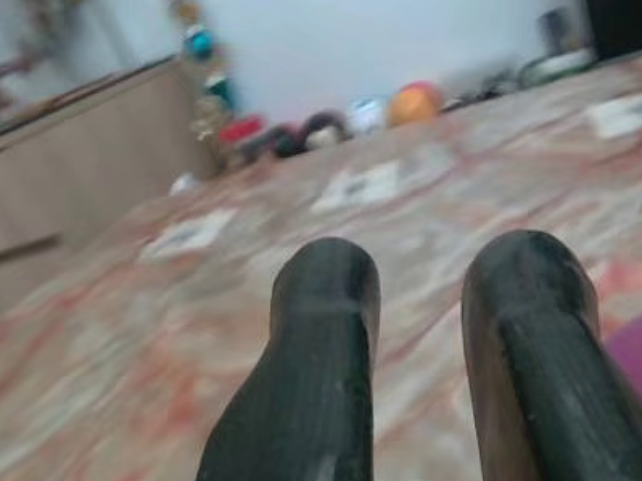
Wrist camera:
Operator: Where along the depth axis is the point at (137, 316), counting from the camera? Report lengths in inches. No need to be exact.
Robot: That's 21 inches.
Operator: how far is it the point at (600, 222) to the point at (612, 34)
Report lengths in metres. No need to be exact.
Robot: Roughly 0.65 metres.
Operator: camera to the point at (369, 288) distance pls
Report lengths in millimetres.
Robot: Close to 97 millimetres.
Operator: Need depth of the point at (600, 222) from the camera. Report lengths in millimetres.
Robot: 373 millimetres.
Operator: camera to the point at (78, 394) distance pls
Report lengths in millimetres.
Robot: About 443 millimetres.
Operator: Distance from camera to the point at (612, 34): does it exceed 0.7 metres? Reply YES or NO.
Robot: YES
